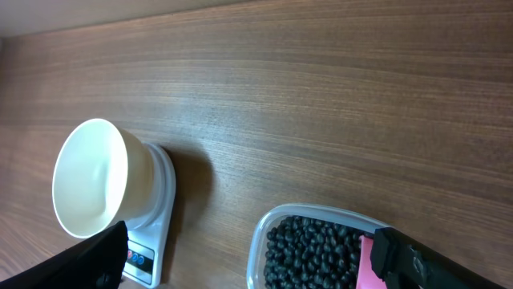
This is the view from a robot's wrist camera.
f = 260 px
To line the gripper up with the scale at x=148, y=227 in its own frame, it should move 16.5 cm left and 21.3 cm down.
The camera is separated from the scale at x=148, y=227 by 40.1 cm.
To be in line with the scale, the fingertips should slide 16.5 cm left.
